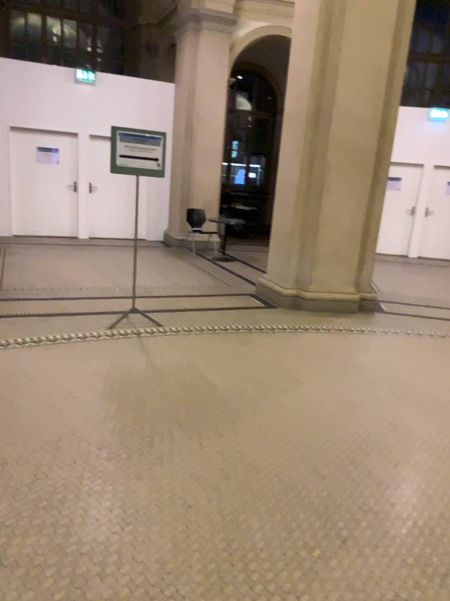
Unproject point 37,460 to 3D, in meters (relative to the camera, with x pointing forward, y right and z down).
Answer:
(2.57, -0.97, 0.86)

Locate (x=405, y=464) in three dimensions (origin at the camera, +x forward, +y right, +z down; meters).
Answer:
(2.78, 1.02, 0.96)

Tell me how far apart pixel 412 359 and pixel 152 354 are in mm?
2345

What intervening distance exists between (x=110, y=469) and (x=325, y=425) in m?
1.37

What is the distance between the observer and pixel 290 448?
284 centimetres

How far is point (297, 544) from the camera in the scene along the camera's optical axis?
82.8 inches

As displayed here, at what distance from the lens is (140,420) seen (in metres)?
3.03

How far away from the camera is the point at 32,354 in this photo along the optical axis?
3936 millimetres

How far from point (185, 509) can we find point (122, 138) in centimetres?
330

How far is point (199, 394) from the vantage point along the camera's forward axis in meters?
3.43

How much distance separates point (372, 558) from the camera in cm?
206

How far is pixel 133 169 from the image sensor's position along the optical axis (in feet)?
14.7

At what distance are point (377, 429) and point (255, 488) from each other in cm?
107

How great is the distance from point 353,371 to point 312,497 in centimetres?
184

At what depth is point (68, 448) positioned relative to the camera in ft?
8.81

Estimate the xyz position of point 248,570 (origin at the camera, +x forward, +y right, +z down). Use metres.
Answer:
(1.95, 0.10, 1.09)

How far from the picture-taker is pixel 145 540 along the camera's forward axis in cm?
206

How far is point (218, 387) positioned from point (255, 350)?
94 cm
